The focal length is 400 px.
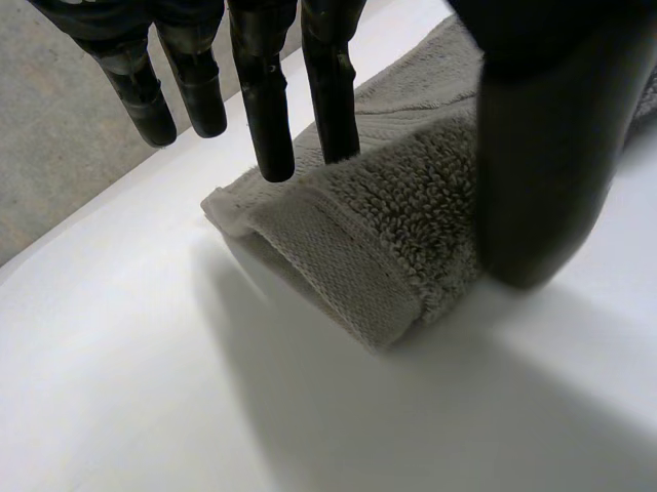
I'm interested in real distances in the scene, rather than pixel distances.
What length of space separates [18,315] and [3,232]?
0.323 meters

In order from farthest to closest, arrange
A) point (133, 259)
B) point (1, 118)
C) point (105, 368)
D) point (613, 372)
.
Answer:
1. point (1, 118)
2. point (133, 259)
3. point (105, 368)
4. point (613, 372)

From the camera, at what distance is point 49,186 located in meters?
0.564

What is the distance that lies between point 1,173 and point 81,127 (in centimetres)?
11.7

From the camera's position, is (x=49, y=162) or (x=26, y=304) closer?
(x=26, y=304)

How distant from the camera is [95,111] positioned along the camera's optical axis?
22.10 inches

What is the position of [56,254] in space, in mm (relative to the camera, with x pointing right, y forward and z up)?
(-263, 385, -5)

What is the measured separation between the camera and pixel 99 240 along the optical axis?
0.357 m

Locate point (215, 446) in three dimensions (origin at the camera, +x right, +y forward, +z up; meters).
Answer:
(-0.049, 0.172, -0.085)

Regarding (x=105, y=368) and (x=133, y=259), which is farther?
(x=133, y=259)

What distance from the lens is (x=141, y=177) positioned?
18.95 inches

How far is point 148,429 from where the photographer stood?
0.623ft

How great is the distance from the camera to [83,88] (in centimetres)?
54.6

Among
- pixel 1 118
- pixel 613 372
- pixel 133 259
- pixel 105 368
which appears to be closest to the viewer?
pixel 613 372

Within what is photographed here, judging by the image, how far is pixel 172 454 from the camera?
0.176m

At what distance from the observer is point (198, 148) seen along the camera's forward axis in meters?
0.471

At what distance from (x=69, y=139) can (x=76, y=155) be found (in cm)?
2.2

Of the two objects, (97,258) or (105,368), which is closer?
(105,368)

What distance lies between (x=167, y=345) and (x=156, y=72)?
1.642ft

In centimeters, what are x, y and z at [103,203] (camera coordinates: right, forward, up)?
(-30.0, 53.2, 6.1)

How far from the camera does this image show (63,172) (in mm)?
566

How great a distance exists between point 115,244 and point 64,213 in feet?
1.061

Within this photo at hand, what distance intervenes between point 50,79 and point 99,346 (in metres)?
0.460
